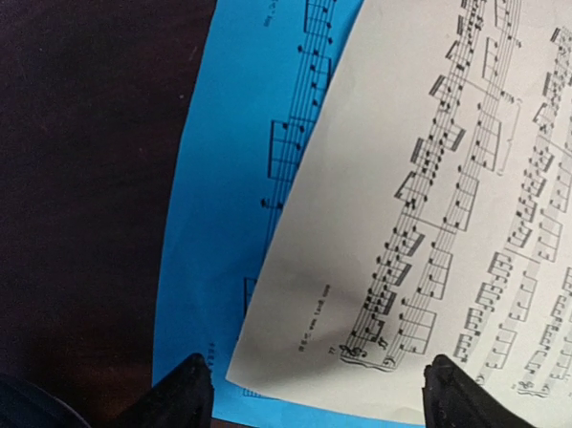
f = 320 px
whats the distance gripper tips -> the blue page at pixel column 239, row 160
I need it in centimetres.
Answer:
7.4
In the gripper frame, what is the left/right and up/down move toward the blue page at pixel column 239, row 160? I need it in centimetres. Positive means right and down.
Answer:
(-2.6, -5.8)
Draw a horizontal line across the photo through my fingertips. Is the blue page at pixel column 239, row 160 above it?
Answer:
yes
